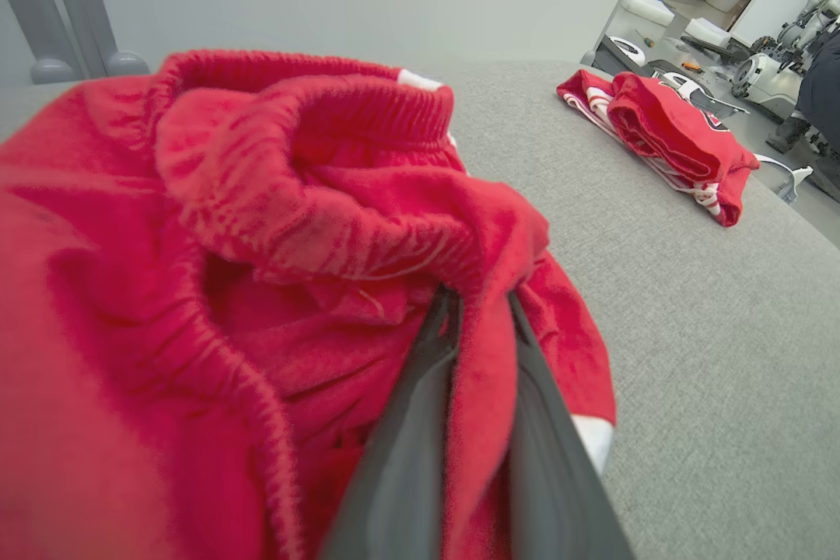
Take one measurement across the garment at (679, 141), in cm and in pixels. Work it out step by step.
True size ~ 16.9 cm
Edge pixels: (599, 76), (742, 192)
Size in the image = sqrt((742 - 599)**2 + (192 - 76)**2) = 184 px
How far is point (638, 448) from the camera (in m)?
0.158
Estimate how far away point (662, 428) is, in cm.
16.8
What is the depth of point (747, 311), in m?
0.246
